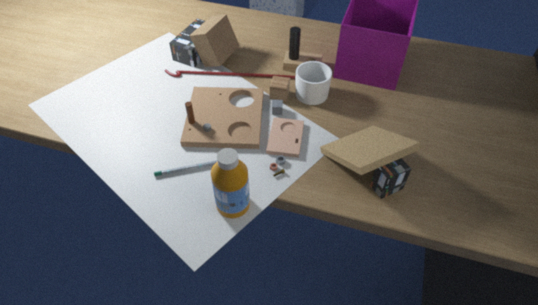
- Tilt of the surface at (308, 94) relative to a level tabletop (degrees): 88°
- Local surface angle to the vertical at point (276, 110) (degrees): 2°
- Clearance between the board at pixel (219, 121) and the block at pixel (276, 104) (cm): 2 cm
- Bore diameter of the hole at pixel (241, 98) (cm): 5 cm
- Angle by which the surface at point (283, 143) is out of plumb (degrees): 90°
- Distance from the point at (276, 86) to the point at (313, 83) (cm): 7 cm
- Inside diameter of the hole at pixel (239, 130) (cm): 5 cm
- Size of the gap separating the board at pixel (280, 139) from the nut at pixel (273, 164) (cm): 2 cm
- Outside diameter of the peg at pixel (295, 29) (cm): 2 cm
